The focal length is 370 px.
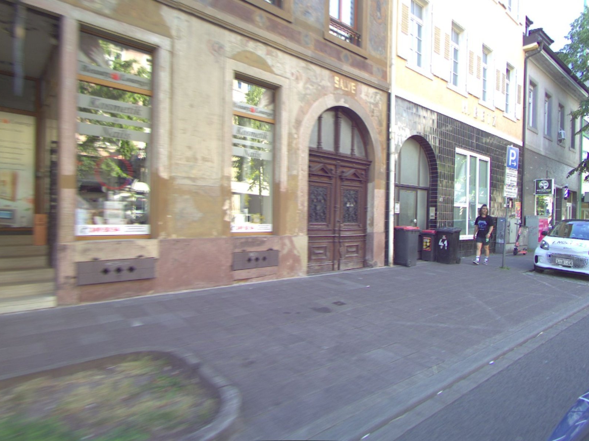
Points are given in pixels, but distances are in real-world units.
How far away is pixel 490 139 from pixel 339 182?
27.0ft

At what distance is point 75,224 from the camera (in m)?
5.13

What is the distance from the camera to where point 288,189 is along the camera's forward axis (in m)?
7.46

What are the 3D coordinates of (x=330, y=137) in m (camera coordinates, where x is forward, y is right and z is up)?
(8.57, 0.86, 1.89)

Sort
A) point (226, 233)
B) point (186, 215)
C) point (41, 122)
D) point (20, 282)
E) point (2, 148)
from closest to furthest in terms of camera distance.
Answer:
point (20, 282), point (186, 215), point (226, 233), point (2, 148), point (41, 122)

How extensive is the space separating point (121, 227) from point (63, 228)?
81 cm

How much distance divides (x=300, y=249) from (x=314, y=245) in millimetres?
681

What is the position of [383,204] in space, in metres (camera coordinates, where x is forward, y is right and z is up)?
(9.58, 2.34, 0.41)

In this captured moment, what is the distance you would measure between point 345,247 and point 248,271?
2.97 m

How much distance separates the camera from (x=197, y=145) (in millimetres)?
6198

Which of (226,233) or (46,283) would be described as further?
(226,233)

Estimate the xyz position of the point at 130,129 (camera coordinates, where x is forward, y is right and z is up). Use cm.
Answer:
(566, -253, 135)

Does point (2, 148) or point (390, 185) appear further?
point (390, 185)

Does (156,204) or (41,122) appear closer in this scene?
(156,204)

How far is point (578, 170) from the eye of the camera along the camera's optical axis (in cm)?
1808

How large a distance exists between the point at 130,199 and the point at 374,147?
19.4ft

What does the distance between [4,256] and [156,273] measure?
2.10 metres

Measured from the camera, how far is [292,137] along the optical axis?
7521 mm

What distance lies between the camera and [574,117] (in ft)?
58.3

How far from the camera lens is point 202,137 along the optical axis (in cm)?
623

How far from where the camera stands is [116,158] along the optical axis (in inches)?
416

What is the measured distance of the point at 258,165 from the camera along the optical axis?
27.8 ft

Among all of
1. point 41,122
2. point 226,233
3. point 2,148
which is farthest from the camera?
point 41,122
